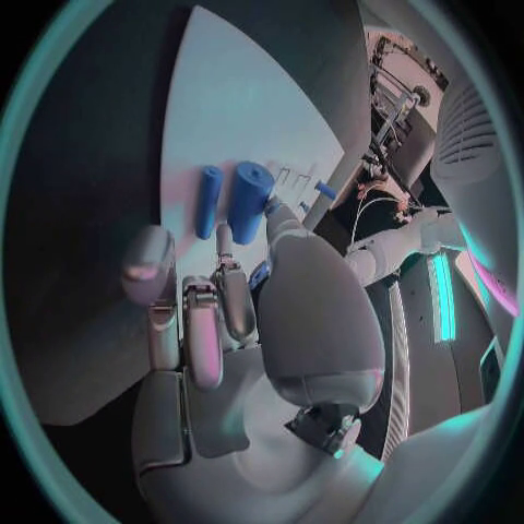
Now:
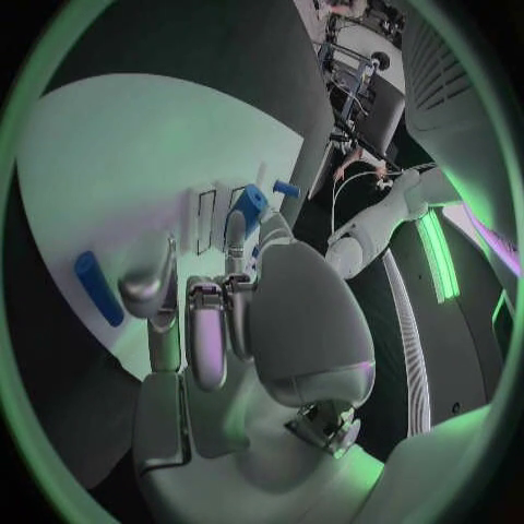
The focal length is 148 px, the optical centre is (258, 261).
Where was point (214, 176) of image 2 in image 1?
[287, 159]
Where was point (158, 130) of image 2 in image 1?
[272, 108]
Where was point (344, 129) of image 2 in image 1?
[376, 152]
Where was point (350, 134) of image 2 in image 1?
[381, 159]
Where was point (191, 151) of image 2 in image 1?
[282, 133]
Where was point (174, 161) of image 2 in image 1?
[271, 135]
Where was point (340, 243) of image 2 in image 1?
[357, 253]
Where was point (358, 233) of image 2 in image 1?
[375, 249]
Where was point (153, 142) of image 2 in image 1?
[266, 114]
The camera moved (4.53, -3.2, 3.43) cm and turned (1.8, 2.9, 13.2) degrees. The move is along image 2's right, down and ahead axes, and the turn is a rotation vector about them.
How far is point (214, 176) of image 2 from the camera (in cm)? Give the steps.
In image 1: (287, 159)
Lens distortion: too large to triangulate
Depth by eye ≈ 12.8 cm
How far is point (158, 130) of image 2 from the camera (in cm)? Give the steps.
In image 1: (272, 108)
Lens distortion: too large to triangulate
Depth by eye ≈ 6.5 cm
